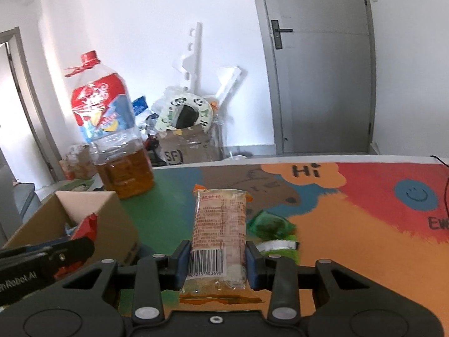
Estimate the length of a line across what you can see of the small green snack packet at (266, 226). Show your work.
Physical size ≈ 5.3 cm
Opposite edges: (250, 220), (289, 235)
Size in pixels = √((289 - 250)² + (235 - 220)²) = 42 px
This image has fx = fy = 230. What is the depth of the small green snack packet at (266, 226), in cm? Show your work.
Distance = focal length · physical size / size in pixels = 230 · 5.3 / 42 = 29.0 cm
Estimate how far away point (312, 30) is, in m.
1.29
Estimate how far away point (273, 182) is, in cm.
40.8
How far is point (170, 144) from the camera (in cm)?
174.0
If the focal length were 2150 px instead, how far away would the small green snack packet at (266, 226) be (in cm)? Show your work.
Distance = focal length · physical size / size in pixels = 2150 · 5.3 / 42 = 271.3 cm
